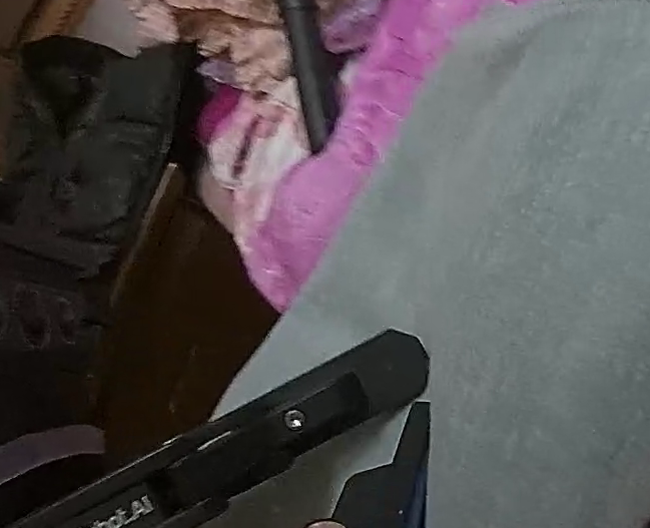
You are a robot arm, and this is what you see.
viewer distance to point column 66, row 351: 22 cm
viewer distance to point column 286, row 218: 36 cm
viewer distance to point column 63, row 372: 21 cm
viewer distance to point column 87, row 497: 12 cm
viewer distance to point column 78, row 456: 19 cm
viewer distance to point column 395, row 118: 33 cm
